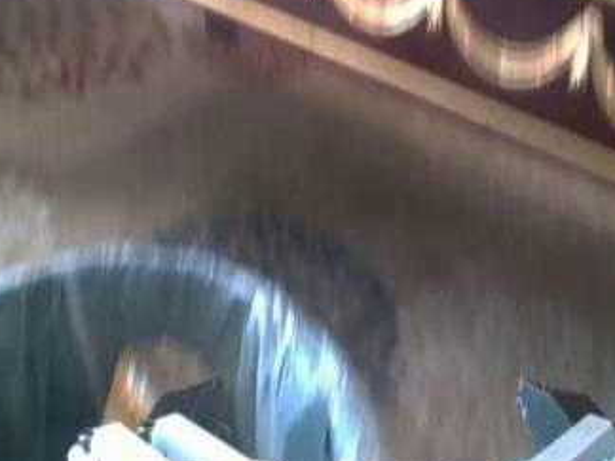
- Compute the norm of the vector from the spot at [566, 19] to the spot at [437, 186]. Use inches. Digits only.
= 27
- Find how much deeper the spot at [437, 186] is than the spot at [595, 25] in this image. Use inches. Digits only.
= 27
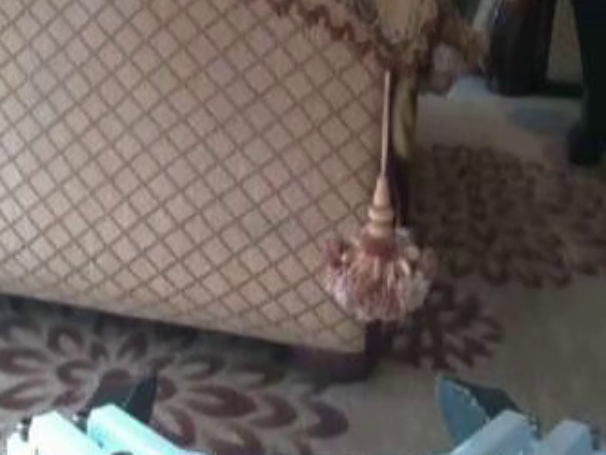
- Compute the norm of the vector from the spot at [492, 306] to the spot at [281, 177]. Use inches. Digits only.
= 17
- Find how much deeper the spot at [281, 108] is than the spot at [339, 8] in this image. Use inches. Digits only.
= 8
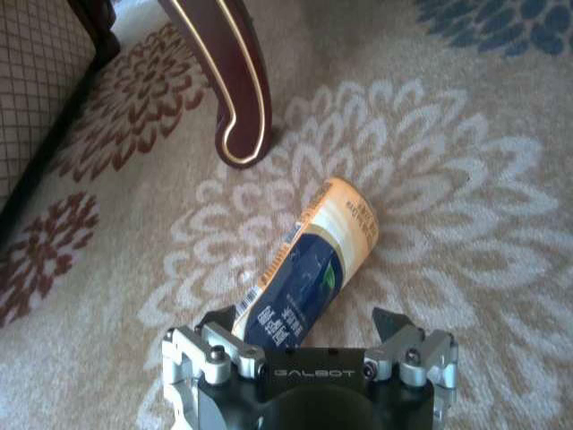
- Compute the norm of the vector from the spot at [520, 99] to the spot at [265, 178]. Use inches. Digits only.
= 12
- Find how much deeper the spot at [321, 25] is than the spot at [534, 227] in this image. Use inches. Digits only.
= 13
